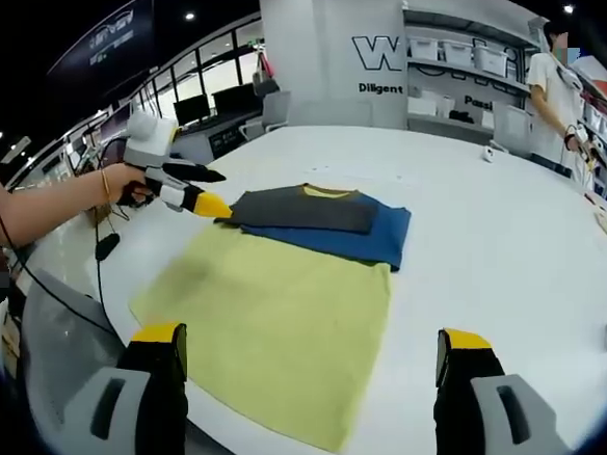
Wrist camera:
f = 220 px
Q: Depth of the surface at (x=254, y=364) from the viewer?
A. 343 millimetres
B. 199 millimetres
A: B
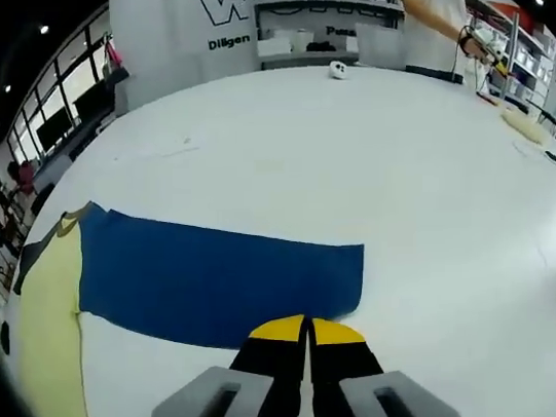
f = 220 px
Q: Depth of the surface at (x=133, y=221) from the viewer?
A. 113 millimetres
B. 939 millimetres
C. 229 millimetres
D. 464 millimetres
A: C
